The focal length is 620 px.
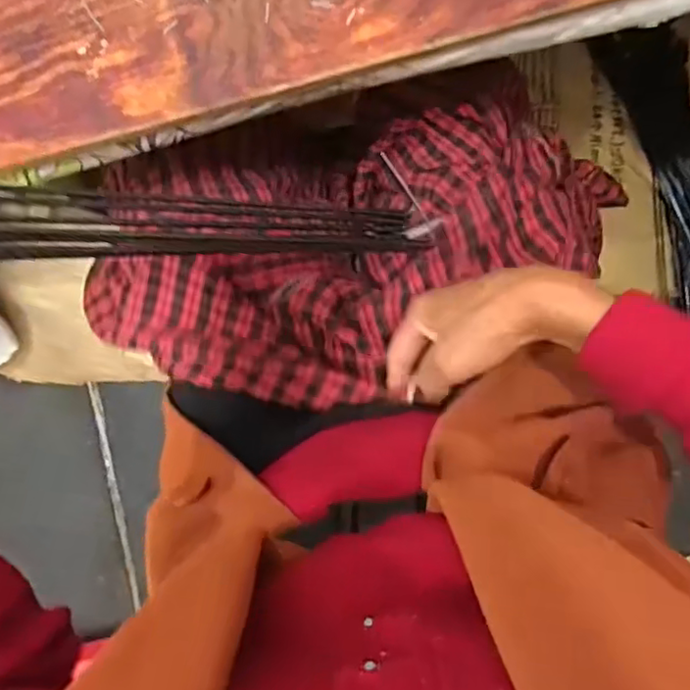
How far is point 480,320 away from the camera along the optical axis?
362mm

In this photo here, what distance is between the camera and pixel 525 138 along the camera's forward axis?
1.692ft

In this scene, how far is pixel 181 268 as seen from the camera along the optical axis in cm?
47.9

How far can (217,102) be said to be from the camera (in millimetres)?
350

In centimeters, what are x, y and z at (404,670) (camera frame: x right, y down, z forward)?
(1.9, 10.4, 20.6)

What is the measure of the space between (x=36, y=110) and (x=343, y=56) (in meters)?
0.19

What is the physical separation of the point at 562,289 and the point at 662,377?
68 mm

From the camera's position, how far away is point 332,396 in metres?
0.45

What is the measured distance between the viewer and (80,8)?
0.36m

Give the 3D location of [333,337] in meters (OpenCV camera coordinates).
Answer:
(-0.008, -0.006, 0.480)

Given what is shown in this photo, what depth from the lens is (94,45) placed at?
1.181 feet

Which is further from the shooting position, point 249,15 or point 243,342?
point 243,342

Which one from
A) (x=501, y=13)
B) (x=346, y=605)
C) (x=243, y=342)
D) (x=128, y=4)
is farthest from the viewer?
(x=243, y=342)

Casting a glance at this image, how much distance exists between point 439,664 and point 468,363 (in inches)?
7.67

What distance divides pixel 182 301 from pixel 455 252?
0.710 ft

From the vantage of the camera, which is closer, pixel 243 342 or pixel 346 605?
pixel 346 605

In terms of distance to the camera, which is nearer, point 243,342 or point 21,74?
point 21,74

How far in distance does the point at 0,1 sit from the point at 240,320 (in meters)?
0.26

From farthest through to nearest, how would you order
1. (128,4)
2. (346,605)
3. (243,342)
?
(243,342), (128,4), (346,605)

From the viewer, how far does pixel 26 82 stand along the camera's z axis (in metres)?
0.37

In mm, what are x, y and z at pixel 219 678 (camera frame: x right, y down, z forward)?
(-37, 97, 190)

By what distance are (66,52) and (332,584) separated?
1.084 feet

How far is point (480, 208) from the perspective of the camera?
0.47 m
